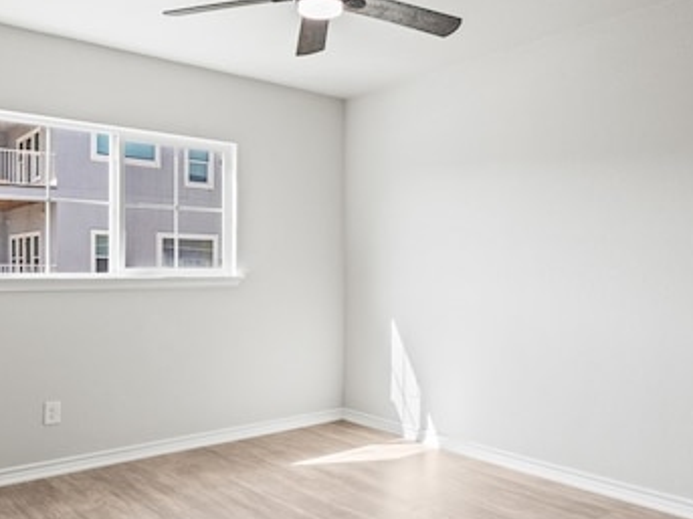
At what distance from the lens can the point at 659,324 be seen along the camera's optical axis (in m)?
3.22

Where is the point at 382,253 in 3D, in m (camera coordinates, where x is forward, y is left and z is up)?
(4.79, -0.26, 0.04)

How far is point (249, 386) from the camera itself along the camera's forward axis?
4.61 metres

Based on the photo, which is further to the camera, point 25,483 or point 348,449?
point 348,449

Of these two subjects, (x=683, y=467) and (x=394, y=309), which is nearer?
(x=683, y=467)

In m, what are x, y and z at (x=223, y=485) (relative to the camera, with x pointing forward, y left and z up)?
(3.58, 0.65, -1.20)

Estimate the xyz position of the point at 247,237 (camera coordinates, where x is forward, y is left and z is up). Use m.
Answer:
(4.62, 0.67, 0.15)

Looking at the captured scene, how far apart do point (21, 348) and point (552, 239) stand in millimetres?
2943

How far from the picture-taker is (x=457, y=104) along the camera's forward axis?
4256 millimetres

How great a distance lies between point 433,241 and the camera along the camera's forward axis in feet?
14.5

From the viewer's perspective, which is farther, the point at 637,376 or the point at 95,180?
the point at 95,180

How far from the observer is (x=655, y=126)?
3.25 meters

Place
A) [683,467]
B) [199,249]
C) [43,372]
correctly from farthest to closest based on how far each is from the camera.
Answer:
[199,249] → [43,372] → [683,467]

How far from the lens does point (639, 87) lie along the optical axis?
3322 millimetres

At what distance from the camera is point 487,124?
4060 mm

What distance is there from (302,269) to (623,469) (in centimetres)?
252

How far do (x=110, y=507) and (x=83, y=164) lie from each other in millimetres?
1932

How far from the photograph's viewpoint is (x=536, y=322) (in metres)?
3.78

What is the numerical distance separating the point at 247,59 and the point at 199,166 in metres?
0.78

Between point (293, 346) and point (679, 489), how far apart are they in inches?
104

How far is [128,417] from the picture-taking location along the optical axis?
407cm

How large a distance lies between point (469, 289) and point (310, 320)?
4.31 ft

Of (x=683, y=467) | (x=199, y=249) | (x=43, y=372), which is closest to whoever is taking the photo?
(x=683, y=467)
